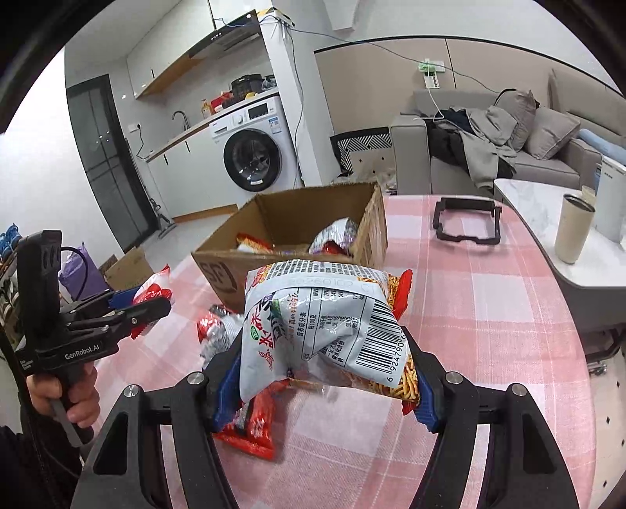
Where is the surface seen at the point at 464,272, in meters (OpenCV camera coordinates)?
(0.196, 0.004, 0.295)

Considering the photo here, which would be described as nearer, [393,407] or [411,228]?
[393,407]

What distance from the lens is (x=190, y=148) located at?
181.0 cm

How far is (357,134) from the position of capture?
184.1 cm

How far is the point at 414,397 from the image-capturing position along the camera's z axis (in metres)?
0.072

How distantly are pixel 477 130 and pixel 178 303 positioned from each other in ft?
5.331

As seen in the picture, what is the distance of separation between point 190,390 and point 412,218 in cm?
45.1

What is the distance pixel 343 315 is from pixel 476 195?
1.434m

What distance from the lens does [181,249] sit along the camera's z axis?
1.907 meters

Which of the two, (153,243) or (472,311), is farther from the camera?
(153,243)

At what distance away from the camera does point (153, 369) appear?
0.904 ft

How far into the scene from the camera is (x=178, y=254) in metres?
1.855

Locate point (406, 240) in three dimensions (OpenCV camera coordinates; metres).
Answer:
(0.137, -0.049, 0.382)

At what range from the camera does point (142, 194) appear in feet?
7.032

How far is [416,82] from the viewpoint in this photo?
55.37 inches

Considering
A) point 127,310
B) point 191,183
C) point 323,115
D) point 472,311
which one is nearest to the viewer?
point 127,310

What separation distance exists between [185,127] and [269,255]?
119.95 inches

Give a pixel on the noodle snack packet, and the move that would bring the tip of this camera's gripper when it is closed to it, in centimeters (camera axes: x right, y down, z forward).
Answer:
[328,329], offset (0.1, -1.6, -4.7)
